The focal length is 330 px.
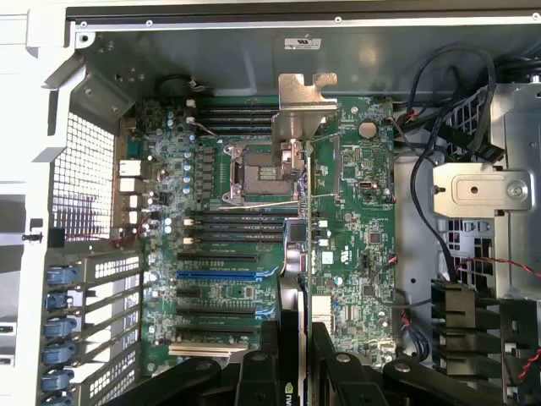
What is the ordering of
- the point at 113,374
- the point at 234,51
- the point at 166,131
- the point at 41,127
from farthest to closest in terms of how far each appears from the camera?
1. the point at 166,131
2. the point at 113,374
3. the point at 234,51
4. the point at 41,127

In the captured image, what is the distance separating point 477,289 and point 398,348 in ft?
0.351

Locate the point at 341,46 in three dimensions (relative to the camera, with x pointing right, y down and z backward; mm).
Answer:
(59, -134, -276)

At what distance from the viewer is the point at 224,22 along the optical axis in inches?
9.30

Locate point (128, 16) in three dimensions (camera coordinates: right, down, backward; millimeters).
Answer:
(-105, -141, -244)

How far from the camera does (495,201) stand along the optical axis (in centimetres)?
27.9

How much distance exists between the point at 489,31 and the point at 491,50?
37 mm

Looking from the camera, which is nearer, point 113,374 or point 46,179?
point 46,179

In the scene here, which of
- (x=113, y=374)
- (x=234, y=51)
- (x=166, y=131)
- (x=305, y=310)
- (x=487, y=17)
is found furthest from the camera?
(x=166, y=131)

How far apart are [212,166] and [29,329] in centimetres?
22.7

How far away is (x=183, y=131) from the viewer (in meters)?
0.390

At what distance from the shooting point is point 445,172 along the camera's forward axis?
11.19 inches

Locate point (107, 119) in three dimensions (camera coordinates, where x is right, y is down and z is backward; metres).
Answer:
(-0.163, -0.088, -0.333)

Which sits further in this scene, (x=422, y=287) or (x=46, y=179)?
(x=422, y=287)

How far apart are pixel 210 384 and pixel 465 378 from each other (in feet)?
0.893

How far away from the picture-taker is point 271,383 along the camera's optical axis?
85 millimetres

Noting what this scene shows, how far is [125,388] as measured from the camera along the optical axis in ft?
1.114

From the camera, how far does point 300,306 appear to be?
12.9 centimetres

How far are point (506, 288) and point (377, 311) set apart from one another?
124 millimetres

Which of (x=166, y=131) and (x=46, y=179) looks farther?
(x=166, y=131)

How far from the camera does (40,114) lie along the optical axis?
0.255 m

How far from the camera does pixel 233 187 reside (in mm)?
375

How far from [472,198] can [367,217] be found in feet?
0.358
